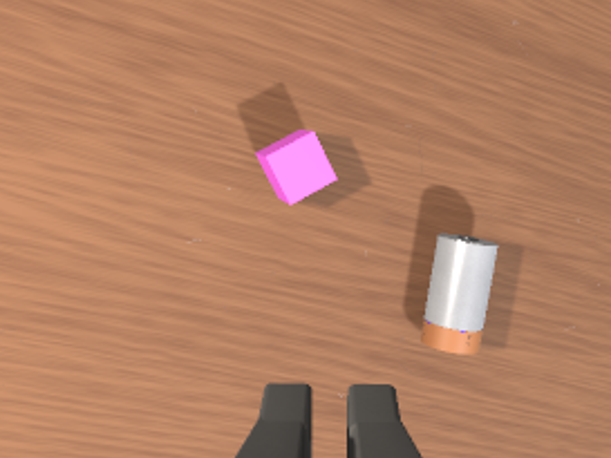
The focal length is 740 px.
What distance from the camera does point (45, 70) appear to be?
1.162 feet

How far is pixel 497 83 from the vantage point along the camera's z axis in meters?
0.42

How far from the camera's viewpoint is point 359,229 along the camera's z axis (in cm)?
40.9

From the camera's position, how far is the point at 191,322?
0.39 m

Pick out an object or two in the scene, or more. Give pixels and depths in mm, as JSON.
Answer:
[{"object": "battery", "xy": [457, 293], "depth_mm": 396}, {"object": "cube", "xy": [296, 166], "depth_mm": 366}]
